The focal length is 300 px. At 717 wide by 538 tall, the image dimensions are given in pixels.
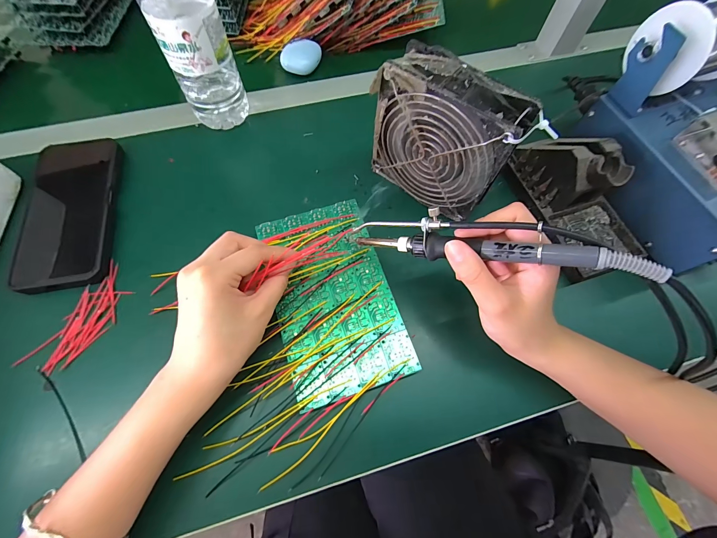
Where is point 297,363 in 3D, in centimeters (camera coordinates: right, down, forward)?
(-5.0, 7.7, 24.8)

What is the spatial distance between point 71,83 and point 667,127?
2.504ft

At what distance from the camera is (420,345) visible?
329 mm

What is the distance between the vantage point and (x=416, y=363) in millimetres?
251

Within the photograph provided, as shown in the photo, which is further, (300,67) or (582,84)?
(300,67)

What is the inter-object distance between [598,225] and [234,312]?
0.357 meters

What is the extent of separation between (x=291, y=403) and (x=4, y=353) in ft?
0.915

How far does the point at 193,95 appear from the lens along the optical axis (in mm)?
338

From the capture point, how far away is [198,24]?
0.877ft

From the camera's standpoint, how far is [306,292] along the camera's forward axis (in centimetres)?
27.2

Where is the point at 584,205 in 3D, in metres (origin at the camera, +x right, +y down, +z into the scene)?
(0.234, -0.066, 0.314)

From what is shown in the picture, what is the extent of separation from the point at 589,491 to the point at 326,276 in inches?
37.73

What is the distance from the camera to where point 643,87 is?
0.879ft

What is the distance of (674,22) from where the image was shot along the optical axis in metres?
0.241

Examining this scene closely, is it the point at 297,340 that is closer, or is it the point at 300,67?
the point at 297,340

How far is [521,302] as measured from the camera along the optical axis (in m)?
0.205

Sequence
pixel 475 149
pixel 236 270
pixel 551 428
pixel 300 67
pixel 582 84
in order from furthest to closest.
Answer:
pixel 551 428 > pixel 300 67 > pixel 582 84 > pixel 475 149 > pixel 236 270

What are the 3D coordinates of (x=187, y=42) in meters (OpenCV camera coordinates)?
(-0.154, -0.203, 0.273)

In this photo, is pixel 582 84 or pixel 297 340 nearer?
pixel 297 340

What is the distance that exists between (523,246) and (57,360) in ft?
1.243

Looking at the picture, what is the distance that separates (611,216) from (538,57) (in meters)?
0.267

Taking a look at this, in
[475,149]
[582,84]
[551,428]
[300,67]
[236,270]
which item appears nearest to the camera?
[236,270]

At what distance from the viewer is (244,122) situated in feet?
1.198
